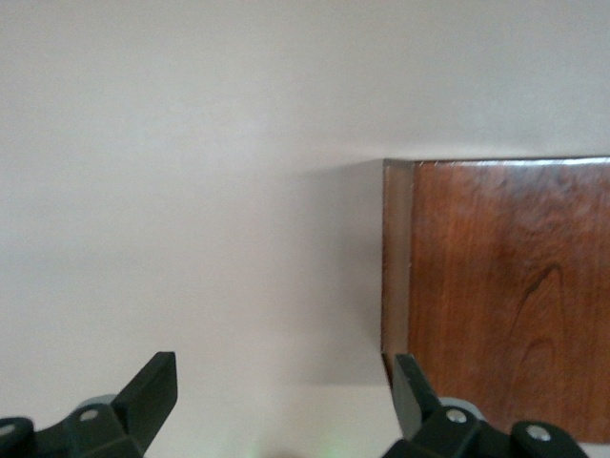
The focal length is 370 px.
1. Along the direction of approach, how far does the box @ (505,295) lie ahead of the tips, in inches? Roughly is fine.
10
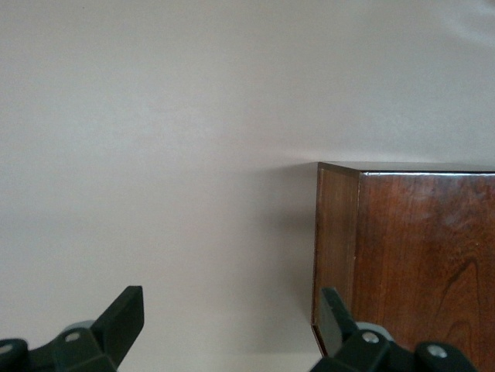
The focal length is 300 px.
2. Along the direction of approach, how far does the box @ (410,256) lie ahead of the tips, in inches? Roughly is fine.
9
